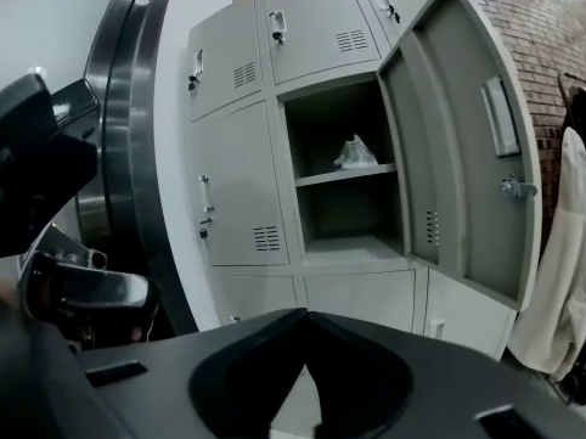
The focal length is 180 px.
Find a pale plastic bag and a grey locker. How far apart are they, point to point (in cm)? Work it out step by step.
Pale plastic bag: pixel (354, 156), depth ≈ 45.0 cm
Grey locker: pixel (221, 57), depth ≈ 42.7 cm
Difference in the image plane ≈ 51.3 cm
Depth difference = 45.0 - 42.7 = 2.3 cm
Total distance = √(difference in the image plane² + depth difference²) = √(51.3² + 2.3²) = 51.4 cm
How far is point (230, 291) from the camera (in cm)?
53.3
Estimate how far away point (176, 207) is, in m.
0.49
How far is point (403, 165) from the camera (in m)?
0.36
